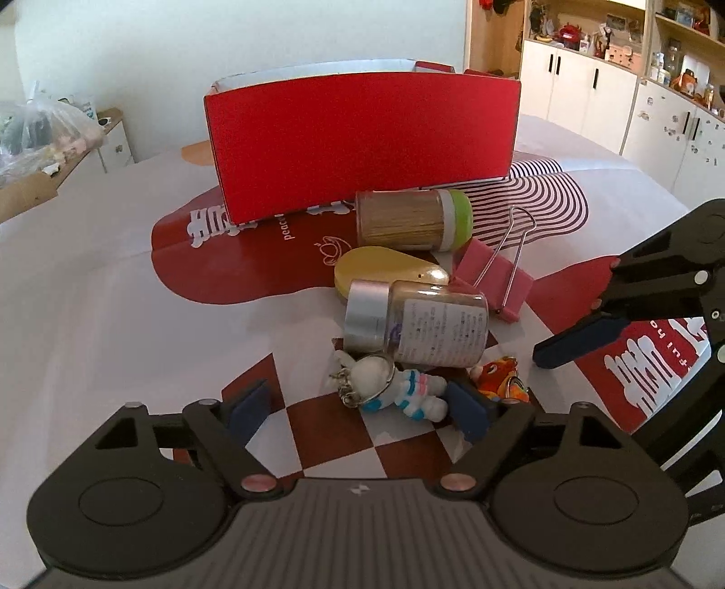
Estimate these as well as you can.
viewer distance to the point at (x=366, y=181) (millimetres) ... 270
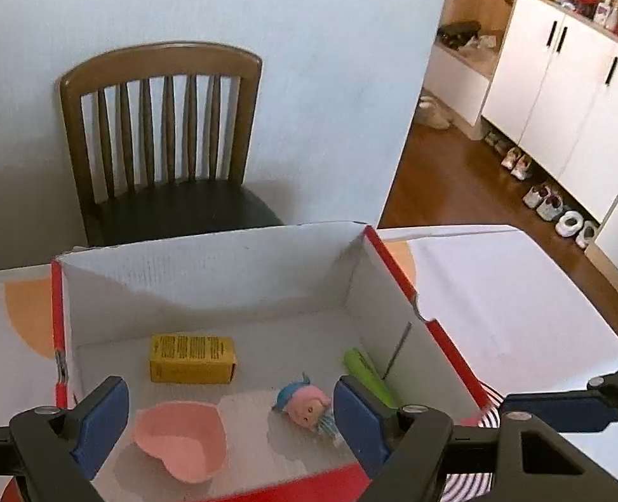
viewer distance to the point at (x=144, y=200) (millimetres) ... 1080
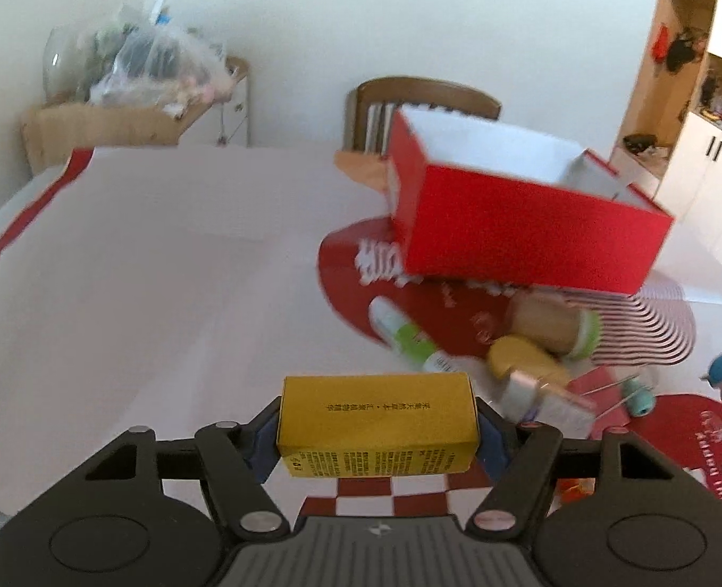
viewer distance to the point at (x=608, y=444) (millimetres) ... 78
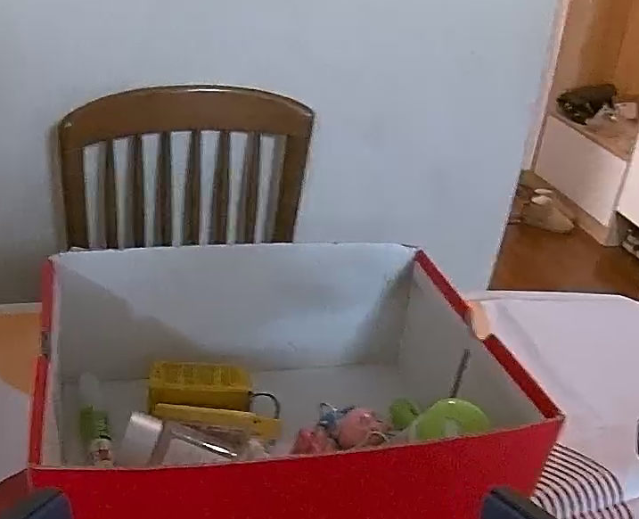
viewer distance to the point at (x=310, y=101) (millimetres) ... 1211
